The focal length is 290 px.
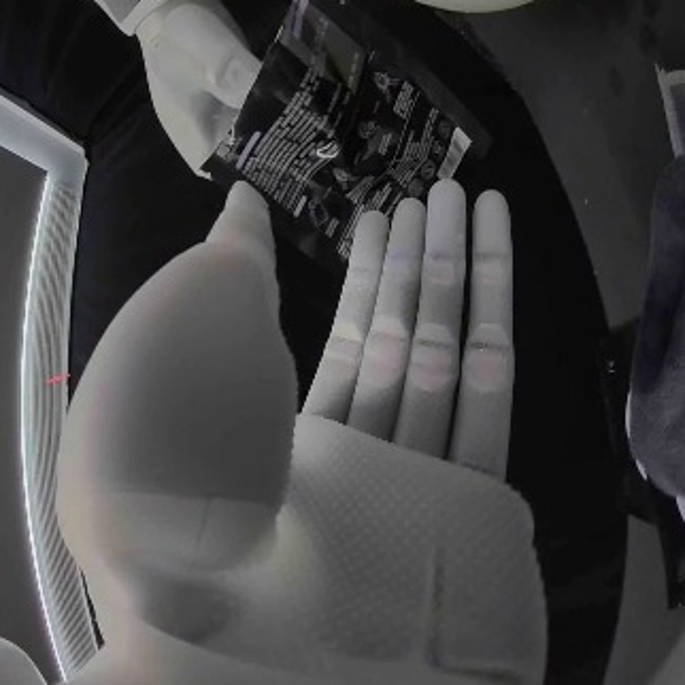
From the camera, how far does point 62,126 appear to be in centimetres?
79.1

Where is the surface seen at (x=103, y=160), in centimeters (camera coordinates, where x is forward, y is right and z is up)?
(88.9, -106.3, 63.6)

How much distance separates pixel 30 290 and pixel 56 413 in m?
0.437

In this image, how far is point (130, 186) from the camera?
0.801 metres

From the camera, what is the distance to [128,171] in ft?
2.673

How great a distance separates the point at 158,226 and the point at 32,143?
0.907m

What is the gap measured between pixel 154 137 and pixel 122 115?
0.359 metres

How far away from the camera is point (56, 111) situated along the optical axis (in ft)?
2.340

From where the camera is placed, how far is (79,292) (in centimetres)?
87.2

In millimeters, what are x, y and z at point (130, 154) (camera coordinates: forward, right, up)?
(818, -812, 576)

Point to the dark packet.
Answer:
(345,124)

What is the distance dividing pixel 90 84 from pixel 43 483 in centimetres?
141.0

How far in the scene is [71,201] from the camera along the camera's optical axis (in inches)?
34.45

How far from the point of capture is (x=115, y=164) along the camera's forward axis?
846mm

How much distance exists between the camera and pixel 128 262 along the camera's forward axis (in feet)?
2.551
